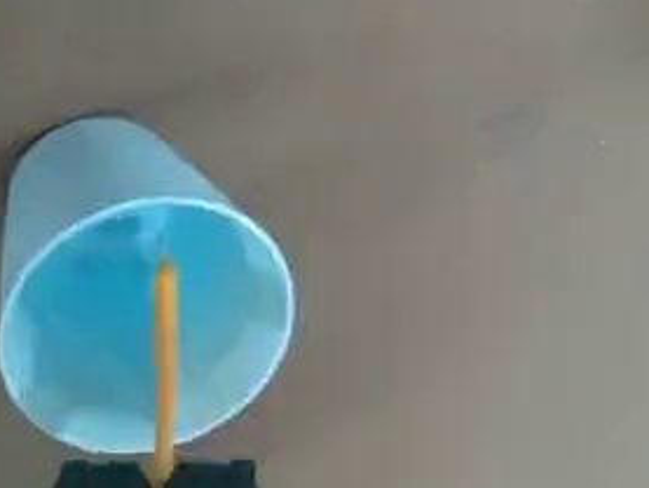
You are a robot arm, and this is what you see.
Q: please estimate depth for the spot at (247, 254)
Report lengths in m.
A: 0.25 m
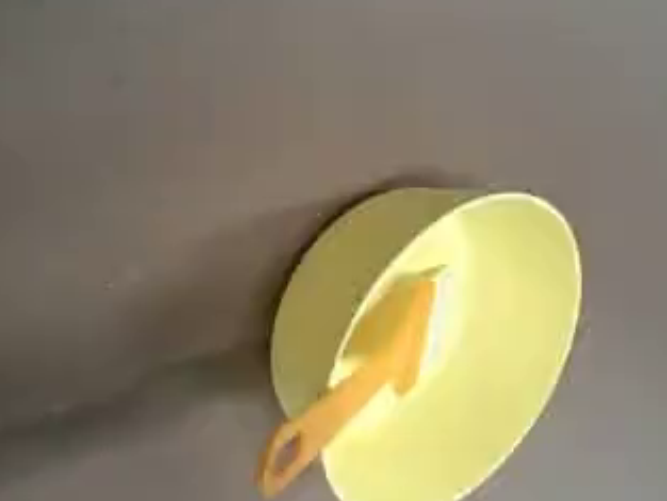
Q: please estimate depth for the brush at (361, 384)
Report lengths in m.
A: 0.25 m
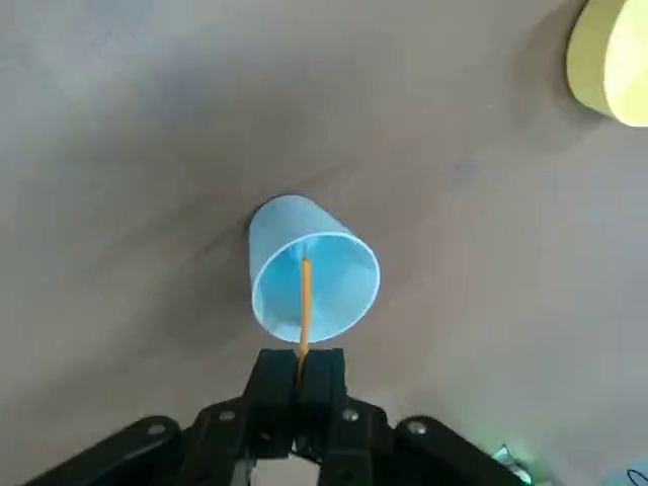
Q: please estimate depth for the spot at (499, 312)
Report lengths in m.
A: 0.41 m
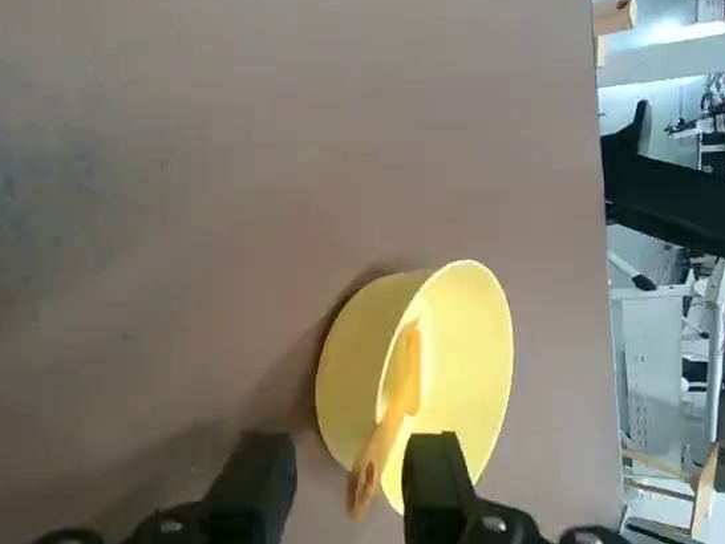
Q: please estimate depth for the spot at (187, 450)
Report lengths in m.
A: 0.18 m
